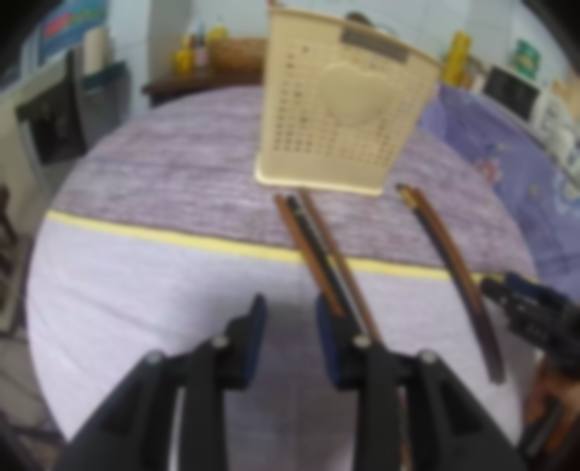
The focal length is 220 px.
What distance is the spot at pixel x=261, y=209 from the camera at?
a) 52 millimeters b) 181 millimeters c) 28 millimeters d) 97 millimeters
b
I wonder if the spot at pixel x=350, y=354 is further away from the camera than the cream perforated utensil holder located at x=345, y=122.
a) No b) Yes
a
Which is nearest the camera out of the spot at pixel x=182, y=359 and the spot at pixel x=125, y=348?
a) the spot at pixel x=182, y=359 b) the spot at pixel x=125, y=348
a
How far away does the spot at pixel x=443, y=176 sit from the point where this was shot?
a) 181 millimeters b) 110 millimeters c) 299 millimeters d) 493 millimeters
c
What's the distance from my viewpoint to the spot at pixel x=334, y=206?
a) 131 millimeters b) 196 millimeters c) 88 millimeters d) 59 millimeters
b
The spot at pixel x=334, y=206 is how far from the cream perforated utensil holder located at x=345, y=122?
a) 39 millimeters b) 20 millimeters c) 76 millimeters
c
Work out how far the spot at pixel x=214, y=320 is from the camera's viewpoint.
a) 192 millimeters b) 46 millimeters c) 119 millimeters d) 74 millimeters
c
